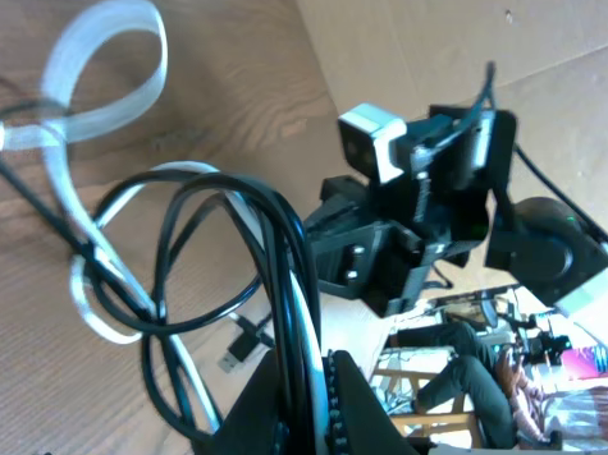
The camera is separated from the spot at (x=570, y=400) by 1.736 meters.
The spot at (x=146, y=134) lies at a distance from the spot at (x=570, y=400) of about 2.016 meters.
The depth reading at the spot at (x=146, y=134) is 0.441 meters.
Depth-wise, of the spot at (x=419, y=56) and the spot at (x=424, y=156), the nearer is the spot at (x=424, y=156).
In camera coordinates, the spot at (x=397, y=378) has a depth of 2.127 meters.
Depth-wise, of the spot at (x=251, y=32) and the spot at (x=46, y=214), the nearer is the spot at (x=46, y=214).
